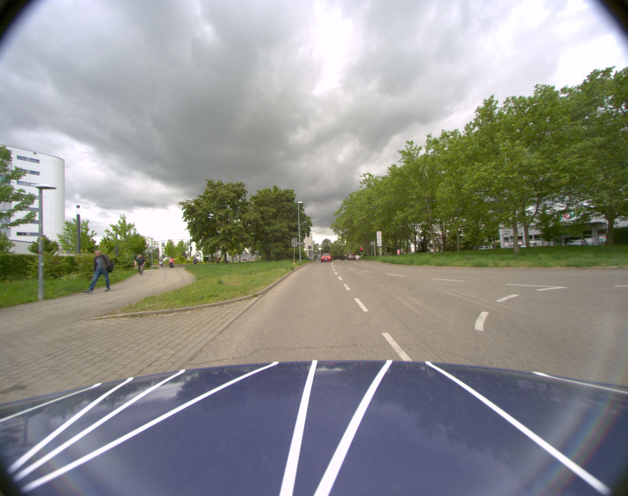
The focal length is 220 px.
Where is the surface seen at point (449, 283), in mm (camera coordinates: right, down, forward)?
(6073, 1506, 9983)

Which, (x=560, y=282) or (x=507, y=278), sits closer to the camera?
(x=560, y=282)

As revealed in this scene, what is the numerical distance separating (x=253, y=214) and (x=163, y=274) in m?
10.4

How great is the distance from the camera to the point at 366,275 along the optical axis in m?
14.0

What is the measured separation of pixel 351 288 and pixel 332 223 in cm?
4739

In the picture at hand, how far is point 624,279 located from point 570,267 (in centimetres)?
265

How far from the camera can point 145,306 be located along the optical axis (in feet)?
21.5

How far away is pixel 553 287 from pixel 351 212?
115 feet

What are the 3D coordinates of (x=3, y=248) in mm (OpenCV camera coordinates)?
(-42278, -235, 29871)

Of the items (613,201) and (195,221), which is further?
(195,221)

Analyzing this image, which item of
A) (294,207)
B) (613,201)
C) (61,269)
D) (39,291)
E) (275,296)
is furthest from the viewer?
(294,207)

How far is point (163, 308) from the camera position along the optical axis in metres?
6.11

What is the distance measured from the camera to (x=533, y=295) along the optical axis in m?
7.28

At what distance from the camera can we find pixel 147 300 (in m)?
7.10

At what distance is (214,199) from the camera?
928 inches

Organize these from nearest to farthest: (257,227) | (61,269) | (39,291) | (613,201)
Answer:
(39,291) < (61,269) < (613,201) < (257,227)

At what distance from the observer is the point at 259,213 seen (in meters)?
28.8

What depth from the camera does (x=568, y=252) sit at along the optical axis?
20.2 metres

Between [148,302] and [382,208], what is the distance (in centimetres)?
3029

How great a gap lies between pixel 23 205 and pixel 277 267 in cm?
1237

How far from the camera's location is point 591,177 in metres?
16.0

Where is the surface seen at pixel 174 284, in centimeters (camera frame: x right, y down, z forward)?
(-762, 186, 1196)

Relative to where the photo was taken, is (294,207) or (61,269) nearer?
(61,269)
